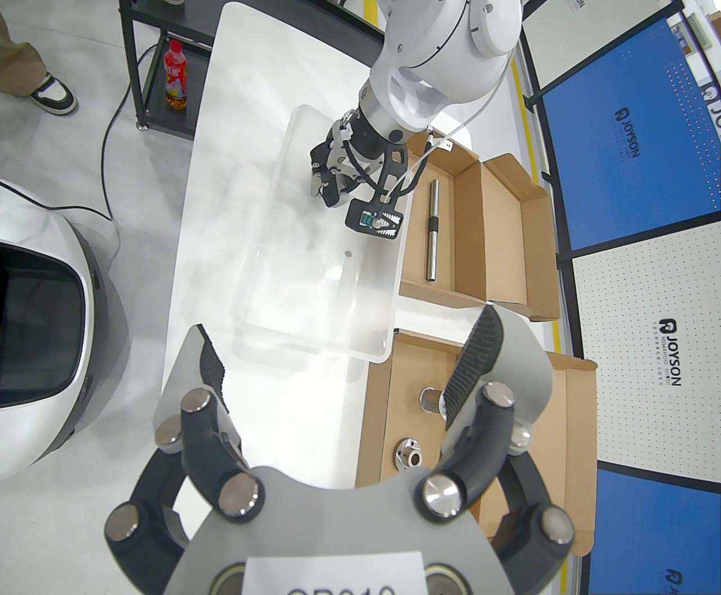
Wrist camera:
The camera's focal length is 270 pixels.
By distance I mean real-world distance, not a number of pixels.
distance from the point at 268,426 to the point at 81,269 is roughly 46.3 centimeters
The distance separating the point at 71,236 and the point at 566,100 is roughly 208.7 centimeters.
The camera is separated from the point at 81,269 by 46.3 centimeters.
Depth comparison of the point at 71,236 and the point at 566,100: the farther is the point at 566,100.
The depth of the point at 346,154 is 32.1 centimeters.
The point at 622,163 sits 105.2 centimeters from the camera.
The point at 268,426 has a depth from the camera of 32.5 centimeters.
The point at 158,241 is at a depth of 86.9 centimeters.
